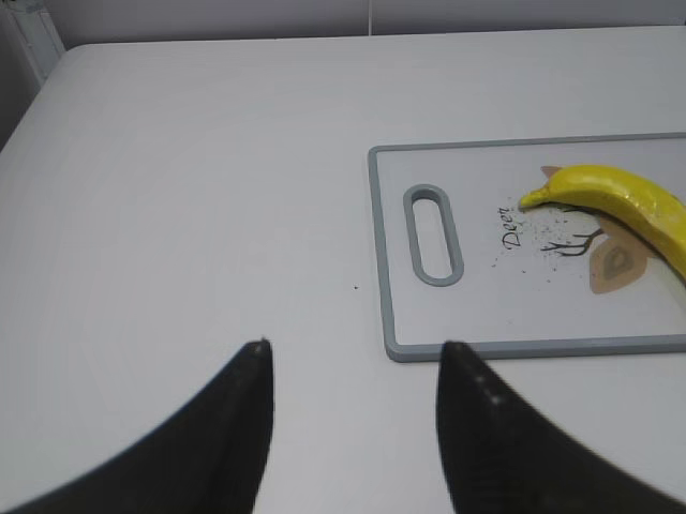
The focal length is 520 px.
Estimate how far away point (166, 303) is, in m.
0.41
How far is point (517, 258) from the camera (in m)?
0.42
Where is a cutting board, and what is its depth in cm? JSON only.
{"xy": [551, 281], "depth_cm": 40.7}
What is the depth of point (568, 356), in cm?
37.4
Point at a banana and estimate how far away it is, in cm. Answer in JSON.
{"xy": [615, 192], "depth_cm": 42.6}
